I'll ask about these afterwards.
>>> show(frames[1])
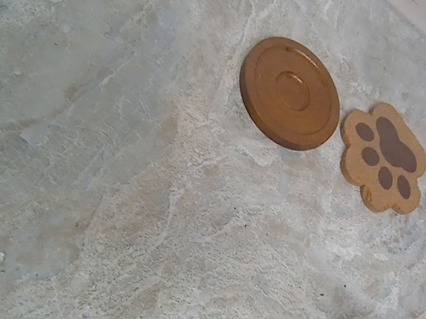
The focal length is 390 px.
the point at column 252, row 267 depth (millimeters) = 303
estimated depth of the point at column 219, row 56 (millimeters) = 365
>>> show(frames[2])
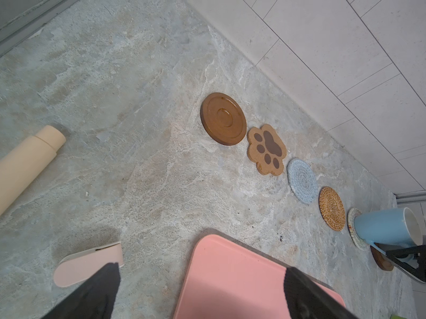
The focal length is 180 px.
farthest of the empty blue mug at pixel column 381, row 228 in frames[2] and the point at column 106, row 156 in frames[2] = empty blue mug at pixel column 381, row 228 in frames[2]
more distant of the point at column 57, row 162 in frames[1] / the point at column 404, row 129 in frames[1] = point at column 404, row 129 in frames[1]
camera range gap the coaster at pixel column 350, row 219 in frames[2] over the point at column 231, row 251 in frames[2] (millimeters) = 221
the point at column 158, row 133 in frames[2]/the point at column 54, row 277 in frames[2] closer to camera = point at column 54, row 277 in frames[2]
